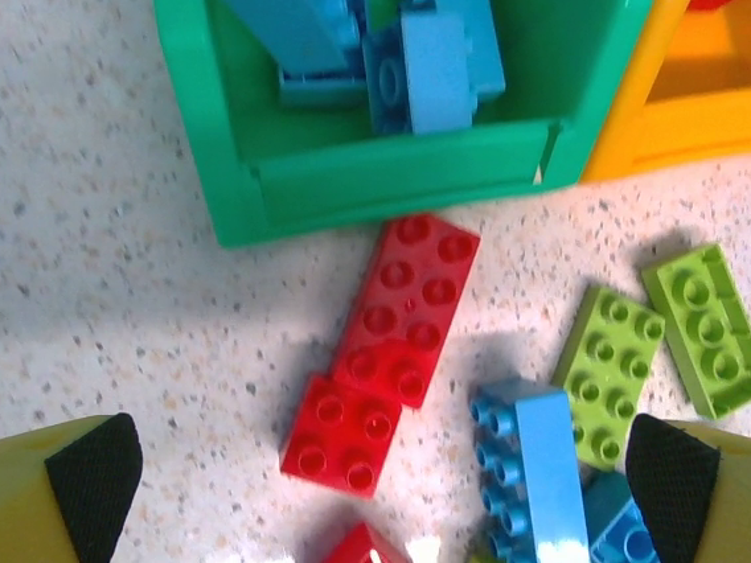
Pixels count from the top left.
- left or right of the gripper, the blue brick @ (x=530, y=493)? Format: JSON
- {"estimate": "right"}
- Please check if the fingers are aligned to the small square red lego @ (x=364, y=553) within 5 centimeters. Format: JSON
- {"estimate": false}
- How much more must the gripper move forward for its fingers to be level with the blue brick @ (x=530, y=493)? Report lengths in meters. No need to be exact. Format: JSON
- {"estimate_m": 0.04}
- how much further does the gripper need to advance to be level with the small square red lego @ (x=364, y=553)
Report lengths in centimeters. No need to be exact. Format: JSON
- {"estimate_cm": 3}
